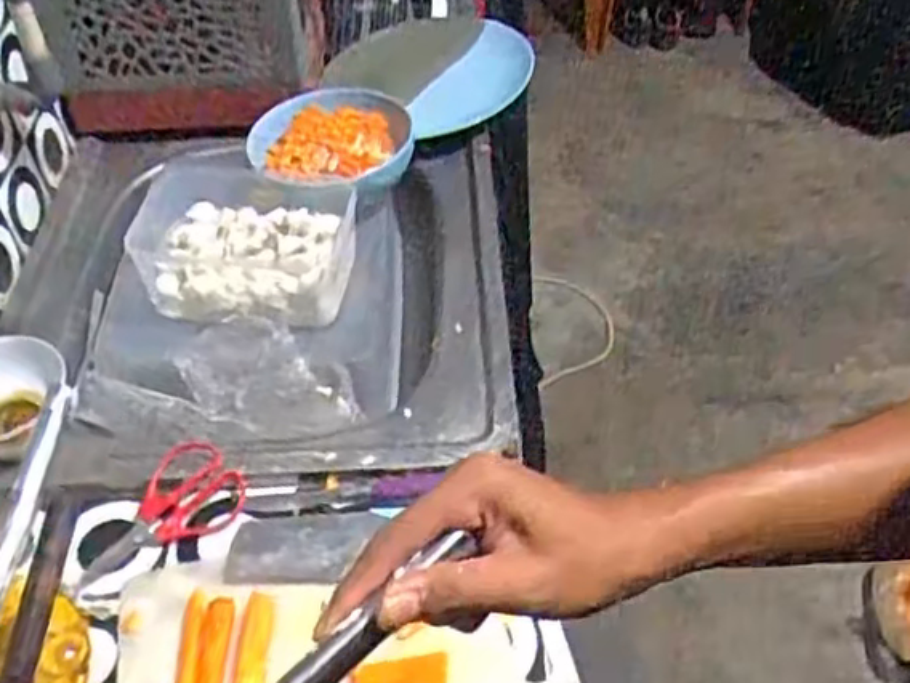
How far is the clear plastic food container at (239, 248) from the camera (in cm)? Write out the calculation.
Opposite edges: (124, 235), (357, 235)
True span ≈ 22.8 cm
Span in the image = 357 − 124 = 233 px
Focal length ≈ 950 px
Distance = focal length × true span ÷ span in the image = 950 × 22.8 ÷ 233 = 93.0 cm
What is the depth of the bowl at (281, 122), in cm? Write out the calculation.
Opposite edges: (250, 129), (413, 152)
True span ≈ 18.0 cm
Span in the image = √((413 − 250)² + (152 − 129)²) = 165 px
Distance = focal length × true span ÷ span in the image = 950 × 18.0 ÷ 165 = 103.6 cm
